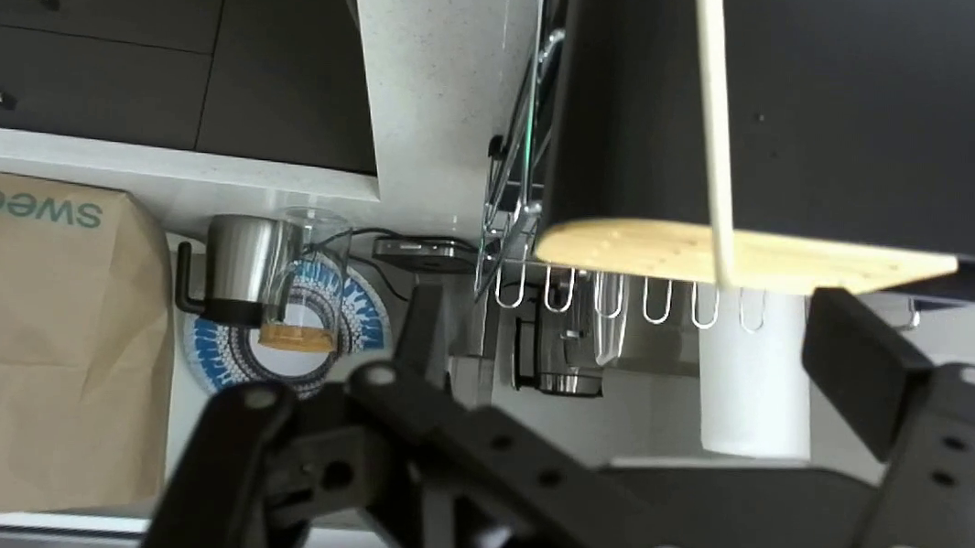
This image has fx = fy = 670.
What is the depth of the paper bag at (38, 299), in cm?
97.7
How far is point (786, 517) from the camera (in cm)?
8.5
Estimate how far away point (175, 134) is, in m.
0.97
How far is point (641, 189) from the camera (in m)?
0.18
